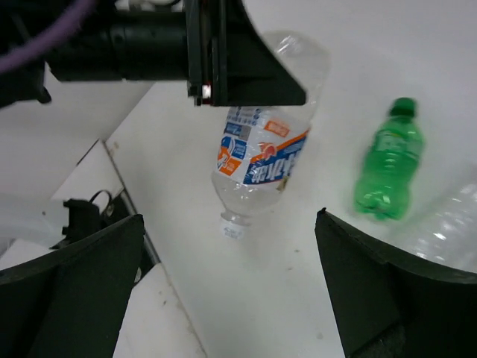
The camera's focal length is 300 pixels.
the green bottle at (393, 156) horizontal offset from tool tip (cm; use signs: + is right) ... 17.9
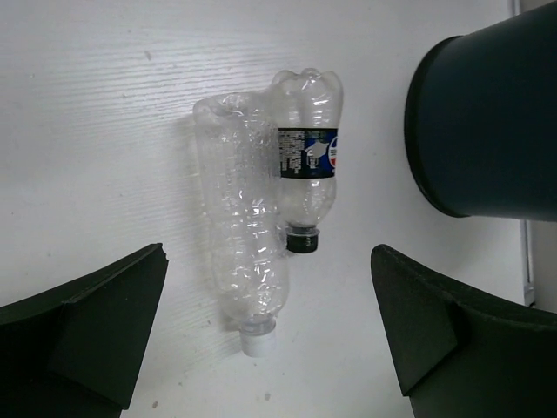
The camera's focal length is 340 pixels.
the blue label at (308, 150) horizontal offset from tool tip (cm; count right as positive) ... 2.8
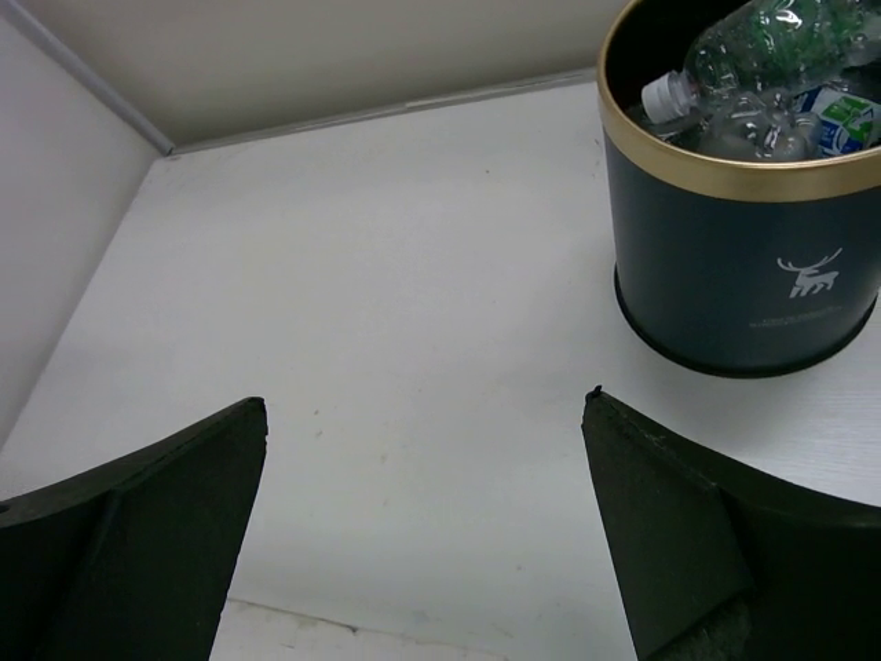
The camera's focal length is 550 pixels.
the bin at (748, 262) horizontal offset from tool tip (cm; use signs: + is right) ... 20.6
